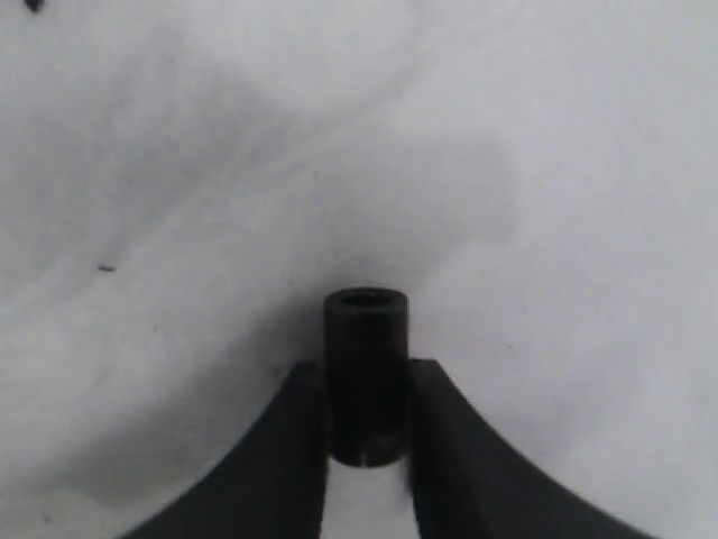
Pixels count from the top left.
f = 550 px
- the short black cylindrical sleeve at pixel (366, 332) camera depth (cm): 10.5
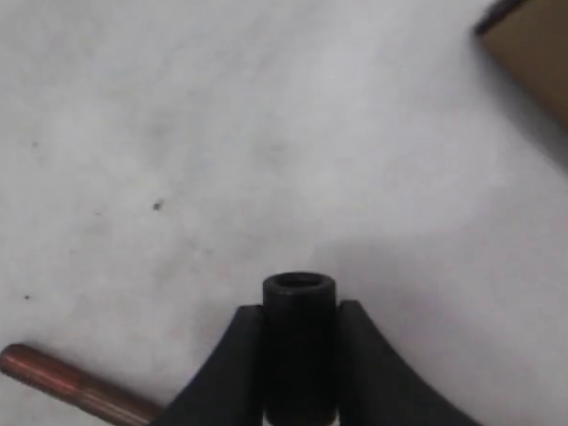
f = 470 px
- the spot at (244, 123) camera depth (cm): 14.0
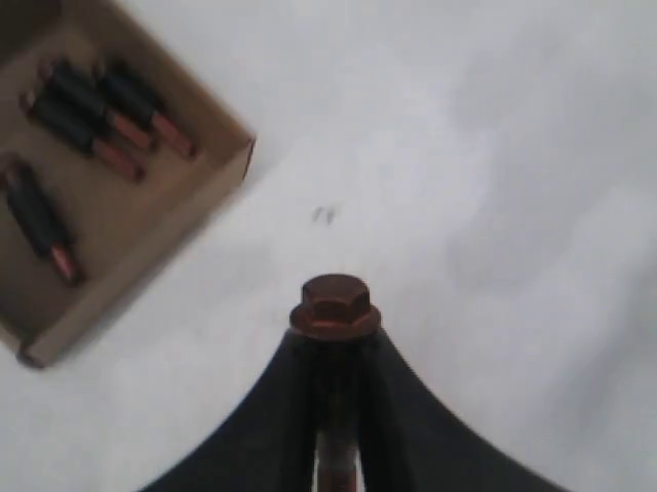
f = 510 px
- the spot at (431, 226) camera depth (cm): 35.8
